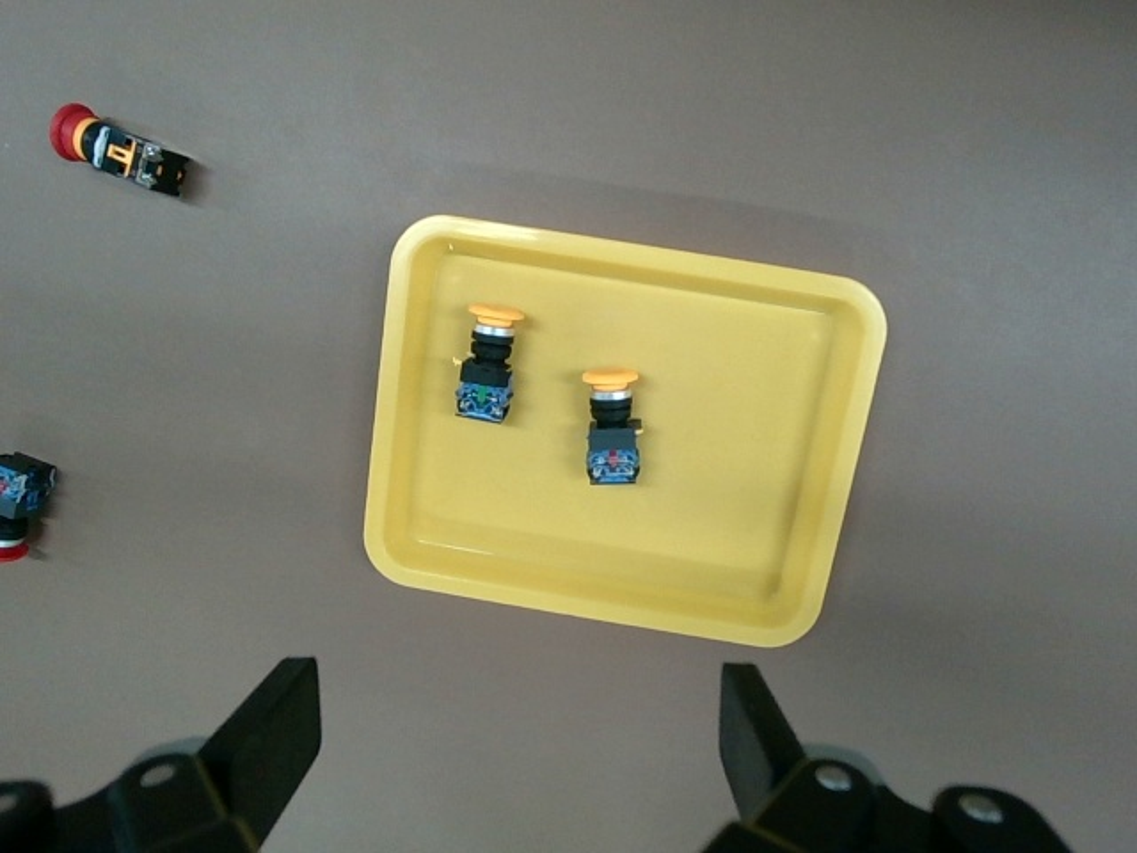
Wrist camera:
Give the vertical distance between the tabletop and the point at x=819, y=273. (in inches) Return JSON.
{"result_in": 1.0}
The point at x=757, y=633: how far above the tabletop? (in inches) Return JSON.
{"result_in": 1.0}
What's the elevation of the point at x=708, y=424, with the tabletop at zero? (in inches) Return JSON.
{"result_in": 0.0}
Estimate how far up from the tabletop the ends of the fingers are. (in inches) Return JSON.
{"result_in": 13.5}
